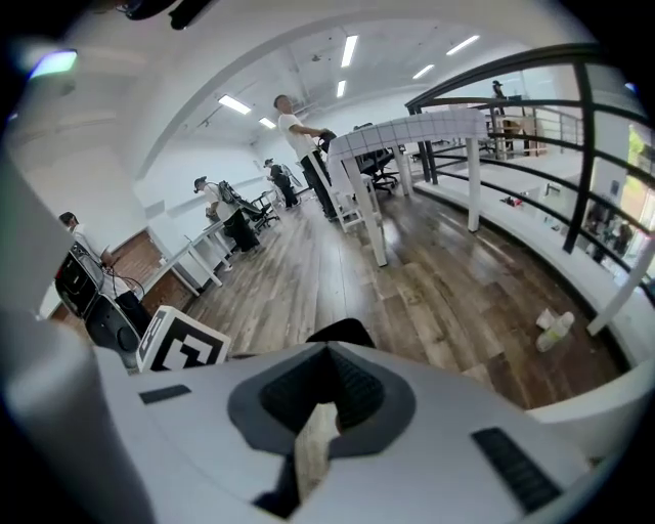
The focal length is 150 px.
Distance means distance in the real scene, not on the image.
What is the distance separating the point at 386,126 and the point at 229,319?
5.732 feet

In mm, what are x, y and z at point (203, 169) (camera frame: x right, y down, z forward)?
(-2937, -2226, 2686)

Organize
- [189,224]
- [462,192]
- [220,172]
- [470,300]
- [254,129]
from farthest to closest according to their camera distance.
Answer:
[254,129] > [220,172] > [189,224] > [462,192] > [470,300]

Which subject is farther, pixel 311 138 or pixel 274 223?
pixel 274 223

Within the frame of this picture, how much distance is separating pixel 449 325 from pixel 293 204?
15.212 feet

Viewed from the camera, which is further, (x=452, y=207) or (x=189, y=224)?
(x=189, y=224)

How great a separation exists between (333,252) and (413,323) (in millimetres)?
908

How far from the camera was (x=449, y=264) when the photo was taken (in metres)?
0.737

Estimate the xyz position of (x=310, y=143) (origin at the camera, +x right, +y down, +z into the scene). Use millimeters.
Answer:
(-215, -1422, 1547)

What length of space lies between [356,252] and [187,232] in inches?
118.73

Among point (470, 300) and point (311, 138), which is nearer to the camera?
point (470, 300)

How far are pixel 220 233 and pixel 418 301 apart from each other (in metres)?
3.737

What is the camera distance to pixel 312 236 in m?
1.859

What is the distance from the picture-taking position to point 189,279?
2.089 meters

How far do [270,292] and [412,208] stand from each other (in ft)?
5.188

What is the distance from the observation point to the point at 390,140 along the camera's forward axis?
1.756ft

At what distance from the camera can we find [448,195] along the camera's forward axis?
1.128m

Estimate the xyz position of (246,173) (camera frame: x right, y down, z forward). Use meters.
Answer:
(-2.743, -3.022, 4.347)

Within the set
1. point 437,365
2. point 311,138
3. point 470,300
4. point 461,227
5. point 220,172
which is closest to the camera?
point 437,365

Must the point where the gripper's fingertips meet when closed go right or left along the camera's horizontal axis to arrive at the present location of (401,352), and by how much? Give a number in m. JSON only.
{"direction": "right", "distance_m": 0.298}

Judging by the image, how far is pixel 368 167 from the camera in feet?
6.144

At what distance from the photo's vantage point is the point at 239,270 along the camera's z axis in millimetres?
2094

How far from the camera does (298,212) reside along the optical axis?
341.8 centimetres

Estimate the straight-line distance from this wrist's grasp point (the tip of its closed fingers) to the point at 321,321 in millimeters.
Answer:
778

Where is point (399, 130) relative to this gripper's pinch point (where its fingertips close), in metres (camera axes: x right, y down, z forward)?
(0.310, -0.628, 0.400)

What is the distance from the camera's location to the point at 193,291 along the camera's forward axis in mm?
2112

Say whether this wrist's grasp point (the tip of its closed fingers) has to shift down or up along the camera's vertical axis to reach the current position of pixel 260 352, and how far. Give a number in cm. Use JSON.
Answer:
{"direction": "down", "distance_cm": 48.7}
